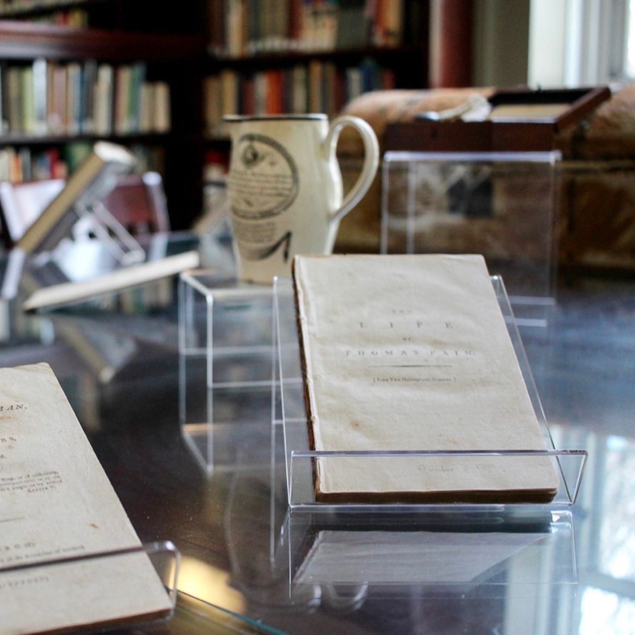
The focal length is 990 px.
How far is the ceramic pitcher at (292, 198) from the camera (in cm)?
96.9
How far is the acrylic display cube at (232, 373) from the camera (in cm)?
98.8
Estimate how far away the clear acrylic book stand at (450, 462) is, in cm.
60.0
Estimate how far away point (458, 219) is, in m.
1.457
